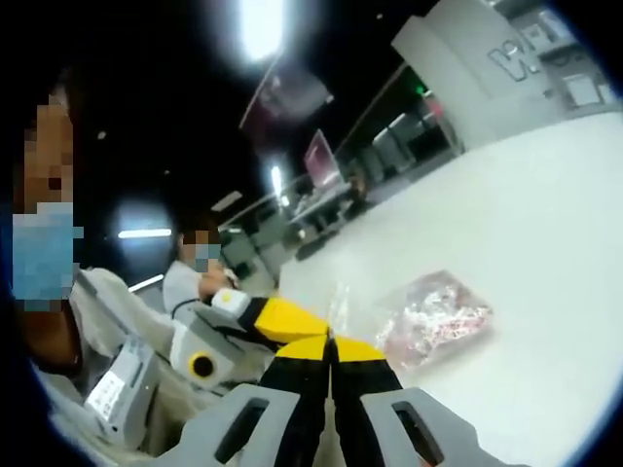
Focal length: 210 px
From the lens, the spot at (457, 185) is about 41.8 centimetres away.
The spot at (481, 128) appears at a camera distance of 172.4 centimetres.
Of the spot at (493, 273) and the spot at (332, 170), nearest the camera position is the spot at (493, 273).
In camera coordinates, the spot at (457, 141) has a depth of 215.1 centimetres.
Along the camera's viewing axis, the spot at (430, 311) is 11.0 centimetres out.
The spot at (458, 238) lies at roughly 21.4 centimetres from the camera.
